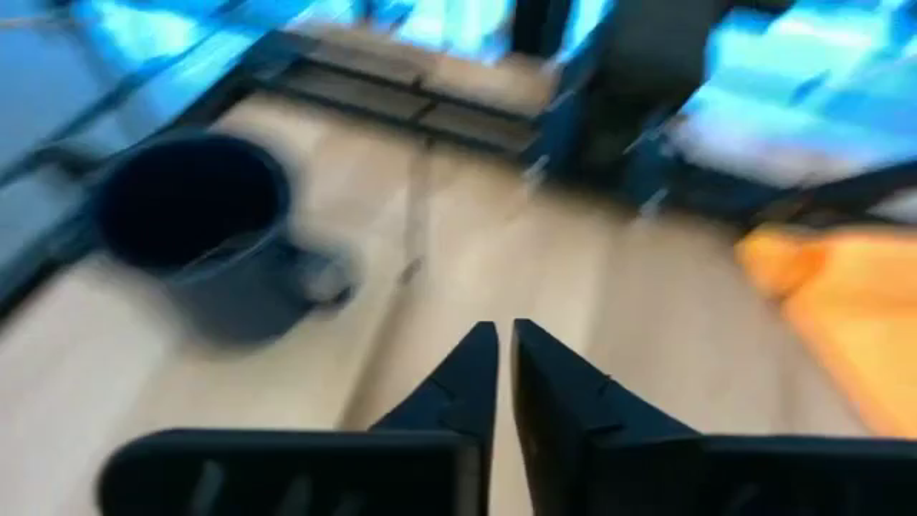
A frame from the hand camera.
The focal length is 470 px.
Query: Tell me how far the end effector's fingertips are from the mug located at (x=194, y=235). Reply in plain English.
Result: The mug located at (x=194, y=235) is located 9.9 inches from the end effector's fingertips.
